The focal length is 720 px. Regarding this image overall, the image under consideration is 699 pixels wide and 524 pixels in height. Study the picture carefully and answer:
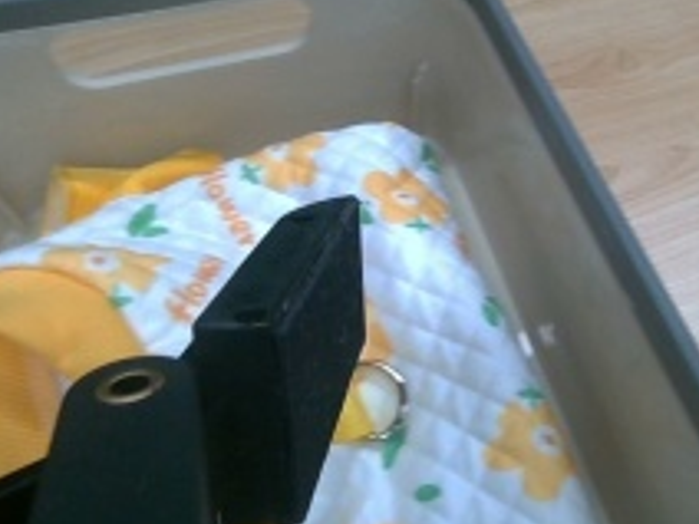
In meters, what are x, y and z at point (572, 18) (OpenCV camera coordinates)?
(0.110, -0.122, 0.338)

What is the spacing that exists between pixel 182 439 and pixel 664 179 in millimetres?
265

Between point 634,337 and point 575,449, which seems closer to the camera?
point 634,337

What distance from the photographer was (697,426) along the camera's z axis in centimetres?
15.0

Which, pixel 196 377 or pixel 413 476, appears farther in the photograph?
pixel 413 476

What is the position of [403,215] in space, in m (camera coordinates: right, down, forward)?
(0.018, -0.015, 0.229)

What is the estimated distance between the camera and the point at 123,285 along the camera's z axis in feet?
0.700

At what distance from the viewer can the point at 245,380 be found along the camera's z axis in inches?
2.97

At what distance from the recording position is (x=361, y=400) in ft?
0.721

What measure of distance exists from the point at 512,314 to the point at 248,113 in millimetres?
123

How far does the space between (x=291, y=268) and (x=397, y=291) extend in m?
0.140

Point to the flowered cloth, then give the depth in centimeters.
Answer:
[479,374], 20.5 centimeters

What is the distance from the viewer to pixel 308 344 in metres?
0.081

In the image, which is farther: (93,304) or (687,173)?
(687,173)

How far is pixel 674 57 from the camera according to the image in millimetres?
318

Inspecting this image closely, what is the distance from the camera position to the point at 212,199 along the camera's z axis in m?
0.244

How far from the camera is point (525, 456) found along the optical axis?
19.2 cm

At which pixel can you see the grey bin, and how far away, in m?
(578, 163), 0.181 m

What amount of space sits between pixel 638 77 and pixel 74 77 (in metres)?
0.233
